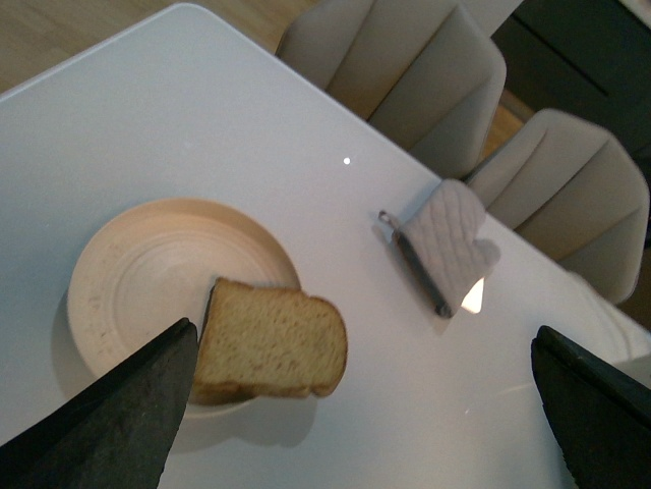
Q: What's the camera depth reading for the surface at (283, 189) (cm)? Digits only.
A: 55.0
Q: What's the distance from my viewpoint to the bread at (270, 343) (cm)? Digits only.
A: 38.0
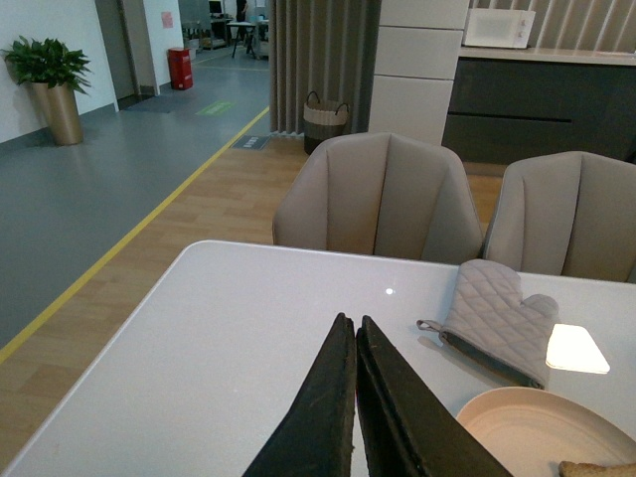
Q: What's the camera depth reading for the plate at (527, 428) (cm)? Digits only.
A: 45.9
Q: What's the distance from my viewpoint to the surface at (256, 348) (cm)? Digits only.
A: 57.0
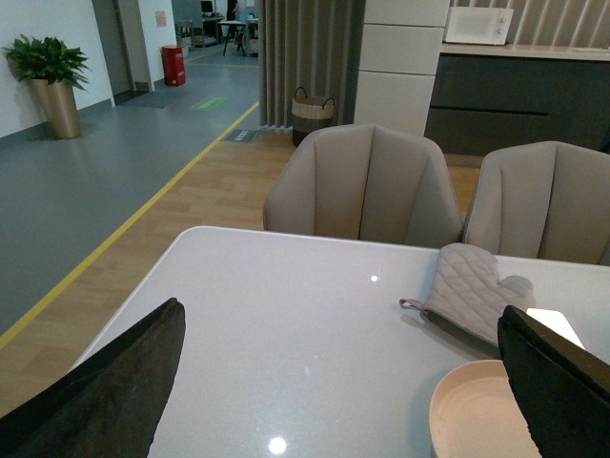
Q: What's the camera depth reading for the surface at (382, 206) (cm)? Digits only.
A: 90.5
Q: What's the distance from my viewpoint to the surface at (136, 424) (cm)? Digits only.
A: 7.7
